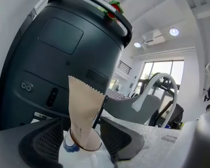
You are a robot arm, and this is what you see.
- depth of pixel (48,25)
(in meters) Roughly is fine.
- The depth is 0.19 m.
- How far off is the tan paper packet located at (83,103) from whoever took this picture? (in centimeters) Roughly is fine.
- Depth: 8 cm.
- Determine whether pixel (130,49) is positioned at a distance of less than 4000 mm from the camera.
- Nope.
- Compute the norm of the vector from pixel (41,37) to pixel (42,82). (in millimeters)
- Roughly 185 mm.
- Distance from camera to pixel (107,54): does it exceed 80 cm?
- Nope.
